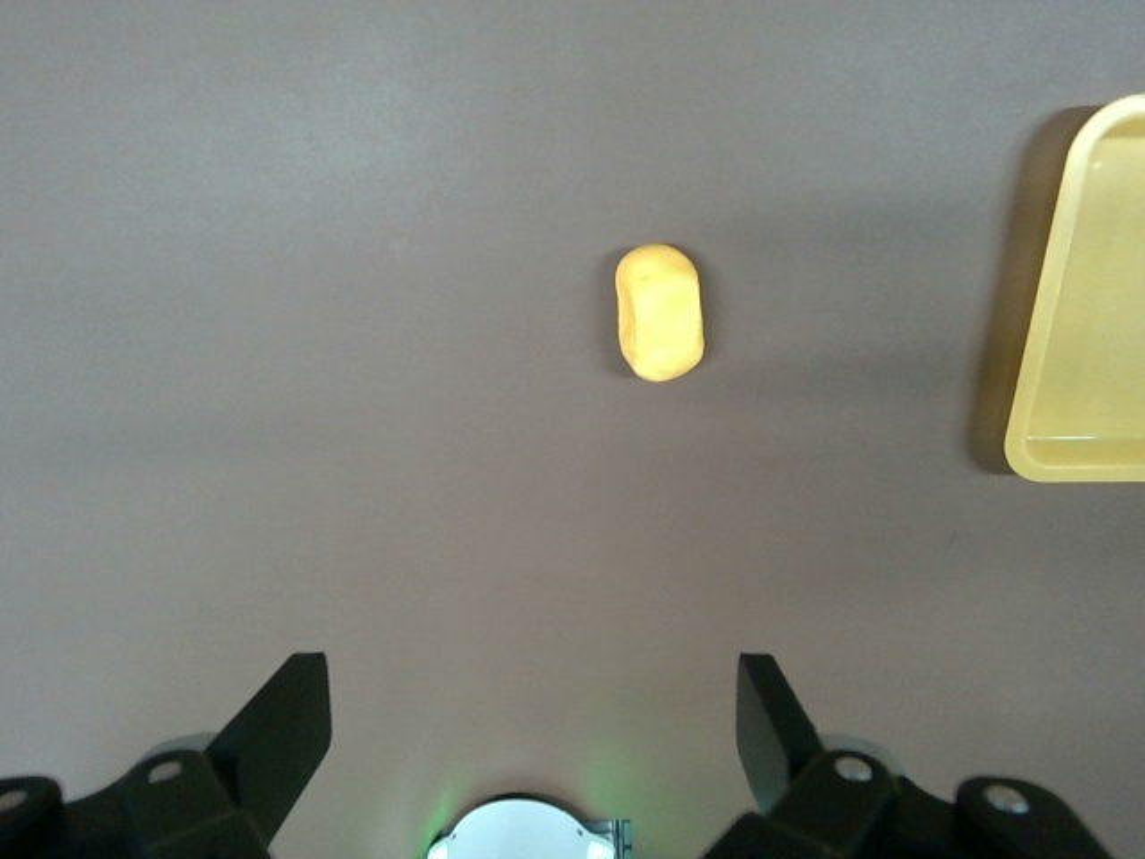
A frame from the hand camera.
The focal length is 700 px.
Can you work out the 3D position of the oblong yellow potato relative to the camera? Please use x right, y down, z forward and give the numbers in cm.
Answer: (5.2, -10.2, 45.5)
